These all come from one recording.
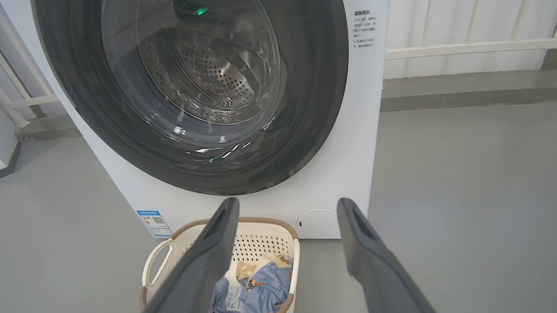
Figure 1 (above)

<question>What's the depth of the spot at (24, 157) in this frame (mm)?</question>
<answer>1333</answer>
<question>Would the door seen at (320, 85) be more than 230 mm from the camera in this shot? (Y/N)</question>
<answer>Y</answer>
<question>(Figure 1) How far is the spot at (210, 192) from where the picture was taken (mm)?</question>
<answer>494</answer>
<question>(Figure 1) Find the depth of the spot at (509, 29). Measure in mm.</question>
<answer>1022</answer>
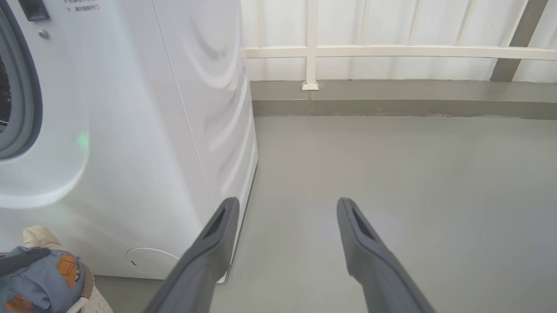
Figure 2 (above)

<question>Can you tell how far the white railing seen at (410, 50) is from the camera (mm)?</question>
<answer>930</answer>
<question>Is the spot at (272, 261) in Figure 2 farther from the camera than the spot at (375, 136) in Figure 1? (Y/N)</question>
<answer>Y</answer>
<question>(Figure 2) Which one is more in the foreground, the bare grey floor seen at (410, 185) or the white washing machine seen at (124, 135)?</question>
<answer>white washing machine</answer>
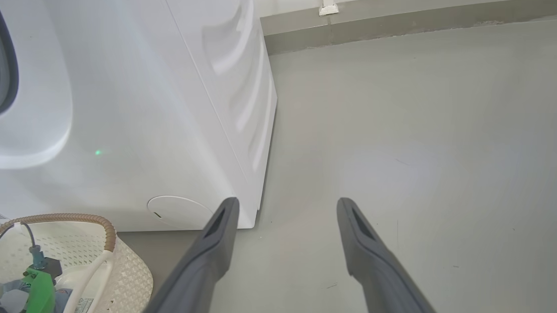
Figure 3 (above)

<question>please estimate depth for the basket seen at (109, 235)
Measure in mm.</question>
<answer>314</answer>
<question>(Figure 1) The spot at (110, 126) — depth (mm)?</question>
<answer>445</answer>
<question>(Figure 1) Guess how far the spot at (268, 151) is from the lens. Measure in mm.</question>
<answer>423</answer>
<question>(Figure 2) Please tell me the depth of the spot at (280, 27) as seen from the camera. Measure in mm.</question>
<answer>969</answer>
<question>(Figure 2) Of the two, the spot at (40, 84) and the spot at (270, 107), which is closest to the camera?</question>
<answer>spot at (40, 84)</answer>
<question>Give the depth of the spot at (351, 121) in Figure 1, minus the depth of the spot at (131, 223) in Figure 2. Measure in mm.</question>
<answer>65</answer>
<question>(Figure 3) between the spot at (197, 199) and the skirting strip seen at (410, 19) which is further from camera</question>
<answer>skirting strip seen at (410, 19)</answer>
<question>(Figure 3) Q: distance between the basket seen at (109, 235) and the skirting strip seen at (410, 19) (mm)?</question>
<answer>1027</answer>
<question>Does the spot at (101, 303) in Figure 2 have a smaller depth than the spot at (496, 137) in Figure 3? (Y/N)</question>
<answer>Y</answer>
